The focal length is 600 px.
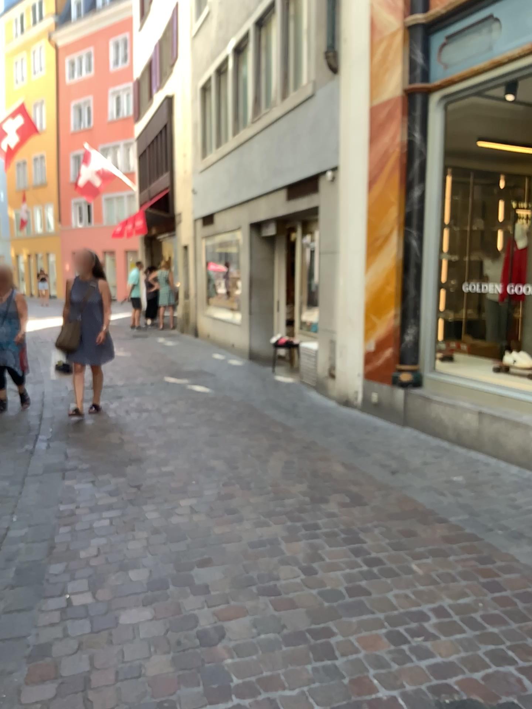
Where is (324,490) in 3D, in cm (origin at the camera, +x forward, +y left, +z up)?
(386, -37, -89)

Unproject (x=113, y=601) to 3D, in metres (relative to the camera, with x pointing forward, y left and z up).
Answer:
(2.53, 0.65, -1.06)

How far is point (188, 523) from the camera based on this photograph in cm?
331

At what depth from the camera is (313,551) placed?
2975 mm

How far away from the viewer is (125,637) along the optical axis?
7.48 feet

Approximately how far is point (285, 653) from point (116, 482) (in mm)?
2112

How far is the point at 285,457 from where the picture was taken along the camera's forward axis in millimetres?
4566

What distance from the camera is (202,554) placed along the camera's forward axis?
294 cm

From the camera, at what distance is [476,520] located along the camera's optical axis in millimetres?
3412

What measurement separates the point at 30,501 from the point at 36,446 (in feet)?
4.11

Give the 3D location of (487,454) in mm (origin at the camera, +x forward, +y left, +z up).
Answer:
(4656, -1725, -797)

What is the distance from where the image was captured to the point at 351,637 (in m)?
2.27

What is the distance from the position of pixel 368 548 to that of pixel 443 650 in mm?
839

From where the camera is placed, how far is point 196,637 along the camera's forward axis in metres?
2.27

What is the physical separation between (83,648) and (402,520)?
1.87 m

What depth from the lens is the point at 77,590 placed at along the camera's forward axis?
8.65 feet

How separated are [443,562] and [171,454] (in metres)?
2.34
